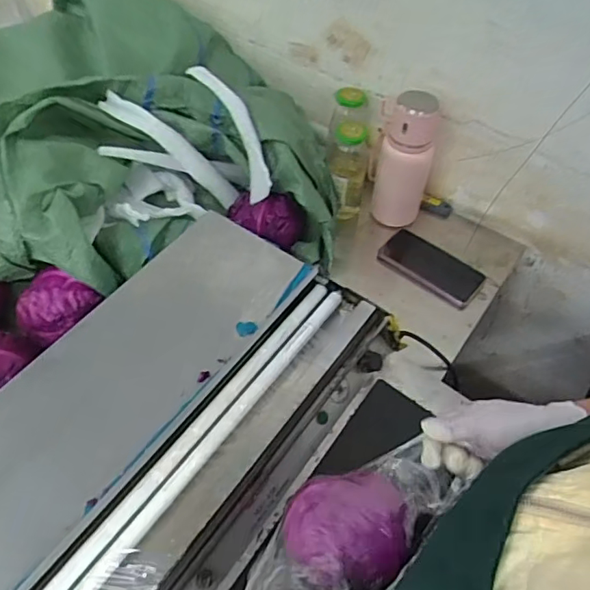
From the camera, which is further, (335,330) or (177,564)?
(335,330)

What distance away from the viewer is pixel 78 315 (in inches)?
25.98

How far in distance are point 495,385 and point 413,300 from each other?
0.464 meters

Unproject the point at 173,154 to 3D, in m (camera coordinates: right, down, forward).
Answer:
(-0.173, -0.201, 0.769)

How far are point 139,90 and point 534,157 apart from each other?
22.13 inches

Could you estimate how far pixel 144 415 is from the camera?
574 mm

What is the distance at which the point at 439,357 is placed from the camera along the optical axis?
0.731 meters

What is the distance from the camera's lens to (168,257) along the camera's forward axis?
62.2 cm

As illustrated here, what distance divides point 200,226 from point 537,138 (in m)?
0.493

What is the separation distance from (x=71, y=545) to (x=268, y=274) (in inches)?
13.13

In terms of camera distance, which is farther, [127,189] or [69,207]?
[127,189]

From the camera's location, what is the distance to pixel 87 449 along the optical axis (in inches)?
21.66

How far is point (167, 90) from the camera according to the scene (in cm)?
75.7

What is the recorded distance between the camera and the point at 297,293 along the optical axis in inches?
23.73

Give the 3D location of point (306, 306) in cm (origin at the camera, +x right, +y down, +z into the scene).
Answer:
(1.4, 1.4, 61.7)

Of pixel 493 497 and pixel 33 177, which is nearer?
pixel 493 497

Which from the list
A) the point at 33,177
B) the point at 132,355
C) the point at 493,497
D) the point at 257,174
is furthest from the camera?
the point at 257,174

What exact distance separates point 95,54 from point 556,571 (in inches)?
34.58

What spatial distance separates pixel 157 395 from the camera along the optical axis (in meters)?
0.580

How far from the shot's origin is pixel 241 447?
51.3 centimetres

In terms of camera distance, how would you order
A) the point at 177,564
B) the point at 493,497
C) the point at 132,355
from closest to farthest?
the point at 493,497 < the point at 177,564 < the point at 132,355

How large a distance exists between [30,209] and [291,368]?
36.9 centimetres

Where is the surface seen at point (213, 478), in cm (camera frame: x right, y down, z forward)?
(-7.5, 17.0, 49.7)
